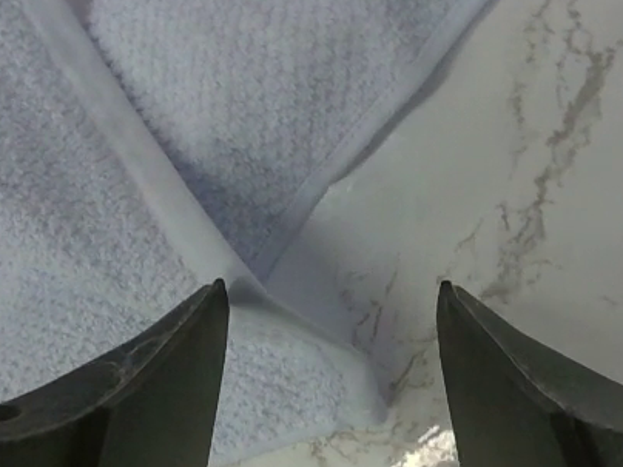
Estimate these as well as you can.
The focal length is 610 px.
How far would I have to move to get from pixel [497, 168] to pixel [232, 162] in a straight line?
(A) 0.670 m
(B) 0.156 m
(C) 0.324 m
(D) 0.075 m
(D) 0.075 m
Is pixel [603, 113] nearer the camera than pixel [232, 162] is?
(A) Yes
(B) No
(A) Yes
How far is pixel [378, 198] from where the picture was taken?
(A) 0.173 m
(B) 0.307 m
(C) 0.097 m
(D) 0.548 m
(A) 0.173 m
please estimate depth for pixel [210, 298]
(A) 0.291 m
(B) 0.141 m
(B) 0.141 m
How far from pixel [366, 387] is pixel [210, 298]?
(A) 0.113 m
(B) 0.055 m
(B) 0.055 m
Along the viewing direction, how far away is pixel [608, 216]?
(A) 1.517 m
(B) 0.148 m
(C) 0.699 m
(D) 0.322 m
(B) 0.148 m
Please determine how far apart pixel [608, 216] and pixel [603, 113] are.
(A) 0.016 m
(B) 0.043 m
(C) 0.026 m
(C) 0.026 m
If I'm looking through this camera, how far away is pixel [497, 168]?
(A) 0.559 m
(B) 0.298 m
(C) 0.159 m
(C) 0.159 m
